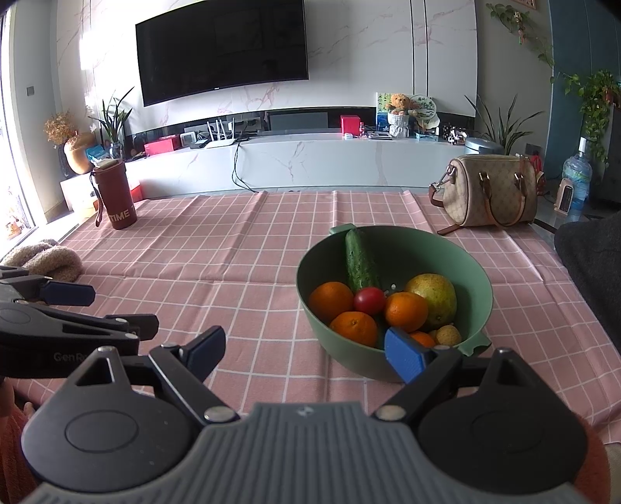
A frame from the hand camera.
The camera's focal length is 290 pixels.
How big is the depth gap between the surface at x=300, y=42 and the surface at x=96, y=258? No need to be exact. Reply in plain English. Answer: With the surface at x=96, y=258 set to zero depth, the surface at x=300, y=42 sits at 92 centimeters.
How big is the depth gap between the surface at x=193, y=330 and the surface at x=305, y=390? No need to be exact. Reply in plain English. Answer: With the surface at x=305, y=390 set to zero depth, the surface at x=193, y=330 sits at 7 centimeters.
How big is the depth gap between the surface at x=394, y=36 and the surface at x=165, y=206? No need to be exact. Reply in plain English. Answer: With the surface at x=165, y=206 set to zero depth, the surface at x=394, y=36 sits at 73 centimeters.
